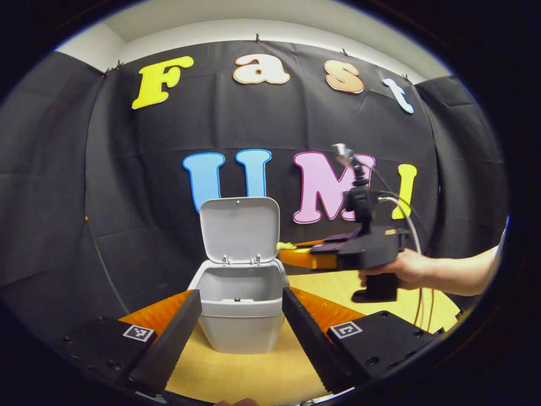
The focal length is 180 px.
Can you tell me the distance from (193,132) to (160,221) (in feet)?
1.502

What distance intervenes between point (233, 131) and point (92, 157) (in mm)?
633

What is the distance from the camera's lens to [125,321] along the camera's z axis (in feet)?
0.205

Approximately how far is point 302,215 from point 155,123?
2.443 ft

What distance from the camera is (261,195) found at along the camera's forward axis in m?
0.674

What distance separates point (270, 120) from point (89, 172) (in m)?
0.796

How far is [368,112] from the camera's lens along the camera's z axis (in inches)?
24.09

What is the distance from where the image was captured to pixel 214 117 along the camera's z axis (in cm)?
59.3

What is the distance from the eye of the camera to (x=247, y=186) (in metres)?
0.665

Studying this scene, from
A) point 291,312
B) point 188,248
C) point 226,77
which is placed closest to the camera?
point 291,312

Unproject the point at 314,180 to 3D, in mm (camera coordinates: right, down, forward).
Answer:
(172, -97, 678)

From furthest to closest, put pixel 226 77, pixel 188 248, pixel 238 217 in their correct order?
1. pixel 188 248
2. pixel 226 77
3. pixel 238 217

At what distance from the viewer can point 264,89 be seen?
1.905 feet

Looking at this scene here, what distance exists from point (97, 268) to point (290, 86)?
4.021 feet

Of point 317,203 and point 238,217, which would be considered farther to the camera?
point 317,203

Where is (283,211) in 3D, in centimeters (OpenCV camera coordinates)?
(5.1, 3.9, 70.7)

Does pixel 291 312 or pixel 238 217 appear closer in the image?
pixel 291 312

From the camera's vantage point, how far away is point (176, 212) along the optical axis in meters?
0.681

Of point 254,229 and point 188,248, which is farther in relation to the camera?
point 188,248

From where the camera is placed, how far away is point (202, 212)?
0.421m

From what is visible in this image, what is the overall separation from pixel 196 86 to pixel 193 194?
20.47 inches

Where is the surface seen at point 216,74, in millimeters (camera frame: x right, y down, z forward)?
(-189, -608, 542)

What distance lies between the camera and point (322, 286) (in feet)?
2.302
